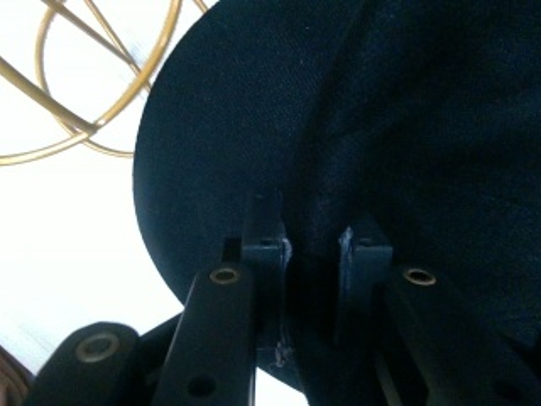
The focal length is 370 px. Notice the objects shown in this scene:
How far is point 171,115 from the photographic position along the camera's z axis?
13.8cm

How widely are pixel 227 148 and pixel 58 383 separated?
96mm

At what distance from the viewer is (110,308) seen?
33.2 centimetres

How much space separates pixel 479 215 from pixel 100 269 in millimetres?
310

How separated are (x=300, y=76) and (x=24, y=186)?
303 mm

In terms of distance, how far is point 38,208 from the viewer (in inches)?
12.53

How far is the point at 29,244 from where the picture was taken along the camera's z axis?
322 millimetres

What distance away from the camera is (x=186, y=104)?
13.4 centimetres

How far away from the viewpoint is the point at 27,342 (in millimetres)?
332

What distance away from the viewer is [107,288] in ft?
1.08

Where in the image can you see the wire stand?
(60,102)

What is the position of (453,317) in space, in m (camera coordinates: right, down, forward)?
(0.030, 0.019, 0.061)

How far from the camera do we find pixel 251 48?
0.385 feet

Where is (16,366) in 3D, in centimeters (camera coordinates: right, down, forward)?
(-24.6, 15.8, 34.8)

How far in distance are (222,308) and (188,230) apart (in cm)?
9.3

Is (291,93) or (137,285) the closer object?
(291,93)

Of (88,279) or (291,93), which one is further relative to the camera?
(88,279)

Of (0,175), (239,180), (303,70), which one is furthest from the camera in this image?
(0,175)
